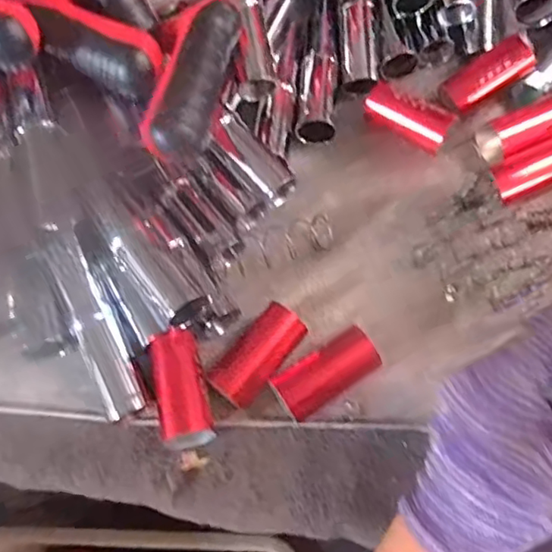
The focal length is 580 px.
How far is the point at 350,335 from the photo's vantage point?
0.34 metres

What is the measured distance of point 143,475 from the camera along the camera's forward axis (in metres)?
0.34

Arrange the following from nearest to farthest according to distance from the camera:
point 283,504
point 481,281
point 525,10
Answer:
point 283,504, point 481,281, point 525,10

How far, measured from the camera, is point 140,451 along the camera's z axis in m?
0.34

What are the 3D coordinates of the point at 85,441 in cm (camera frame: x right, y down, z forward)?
(-11.3, 9.8, 34.8)

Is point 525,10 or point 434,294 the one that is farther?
point 525,10

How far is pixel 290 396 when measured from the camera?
32.4cm

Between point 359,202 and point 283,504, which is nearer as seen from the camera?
point 283,504

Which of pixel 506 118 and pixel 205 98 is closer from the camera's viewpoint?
pixel 205 98

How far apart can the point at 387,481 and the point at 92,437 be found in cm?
17.4

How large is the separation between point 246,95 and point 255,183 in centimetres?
6.9

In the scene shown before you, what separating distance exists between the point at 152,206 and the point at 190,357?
0.362 feet

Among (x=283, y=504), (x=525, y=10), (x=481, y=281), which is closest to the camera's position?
(x=283, y=504)

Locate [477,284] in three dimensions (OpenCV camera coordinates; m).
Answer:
(0.127, 0.006, 0.370)

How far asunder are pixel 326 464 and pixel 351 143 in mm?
223

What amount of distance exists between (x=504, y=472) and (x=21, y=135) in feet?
1.05

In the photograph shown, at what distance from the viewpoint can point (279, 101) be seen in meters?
0.42

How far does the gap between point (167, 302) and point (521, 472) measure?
0.20m

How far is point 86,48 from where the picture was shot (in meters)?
0.36

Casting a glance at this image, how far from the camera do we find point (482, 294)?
0.37 meters

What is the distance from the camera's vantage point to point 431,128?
15.83 inches

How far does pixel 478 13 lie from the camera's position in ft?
1.44

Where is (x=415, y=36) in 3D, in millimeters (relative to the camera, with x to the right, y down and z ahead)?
(106, -183, 444)
